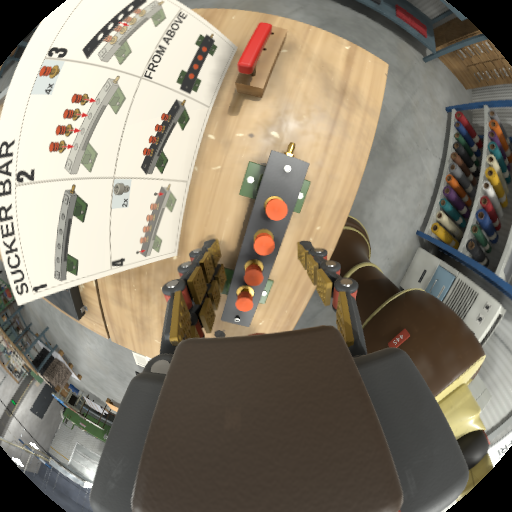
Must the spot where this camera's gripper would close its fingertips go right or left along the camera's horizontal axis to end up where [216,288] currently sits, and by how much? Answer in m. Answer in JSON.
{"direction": "left", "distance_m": 0.036}

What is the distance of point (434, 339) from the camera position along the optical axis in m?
0.272

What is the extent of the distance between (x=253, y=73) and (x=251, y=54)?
0.269 ft

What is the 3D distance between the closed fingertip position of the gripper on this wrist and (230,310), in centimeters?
19.4

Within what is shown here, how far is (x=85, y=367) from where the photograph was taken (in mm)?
2202

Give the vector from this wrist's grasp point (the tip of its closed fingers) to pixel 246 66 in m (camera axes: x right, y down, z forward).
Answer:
(-0.014, -0.211, -0.034)

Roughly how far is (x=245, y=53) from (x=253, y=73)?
0.082 metres

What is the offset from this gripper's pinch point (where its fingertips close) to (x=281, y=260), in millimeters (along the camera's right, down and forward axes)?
(45, 2, 195)

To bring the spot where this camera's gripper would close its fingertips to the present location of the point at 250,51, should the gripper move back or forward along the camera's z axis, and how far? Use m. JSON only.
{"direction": "back", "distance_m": 0.044}

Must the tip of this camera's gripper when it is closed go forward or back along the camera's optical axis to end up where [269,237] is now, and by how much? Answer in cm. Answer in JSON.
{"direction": "forward", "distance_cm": 7.7}

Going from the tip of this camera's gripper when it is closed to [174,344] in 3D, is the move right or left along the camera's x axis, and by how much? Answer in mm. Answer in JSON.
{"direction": "left", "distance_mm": 36}

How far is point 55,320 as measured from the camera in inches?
67.59

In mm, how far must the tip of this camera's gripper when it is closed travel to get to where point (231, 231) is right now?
185

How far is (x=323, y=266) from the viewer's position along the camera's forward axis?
127mm

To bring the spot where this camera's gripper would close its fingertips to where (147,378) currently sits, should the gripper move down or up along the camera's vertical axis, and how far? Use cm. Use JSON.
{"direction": "down", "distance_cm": 3.1}

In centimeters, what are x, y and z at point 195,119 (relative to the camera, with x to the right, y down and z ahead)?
(-9.5, -21.3, 23.7)

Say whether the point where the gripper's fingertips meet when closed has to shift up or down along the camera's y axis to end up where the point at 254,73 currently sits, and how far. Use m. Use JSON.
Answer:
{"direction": "up", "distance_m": 0.276}

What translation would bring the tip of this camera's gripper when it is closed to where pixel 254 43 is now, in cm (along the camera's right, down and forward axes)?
(-0.6, -24.6, -4.9)

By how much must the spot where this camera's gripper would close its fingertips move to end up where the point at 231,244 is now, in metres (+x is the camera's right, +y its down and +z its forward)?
(-0.049, -0.027, 0.181)

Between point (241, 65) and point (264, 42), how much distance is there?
5.1cm
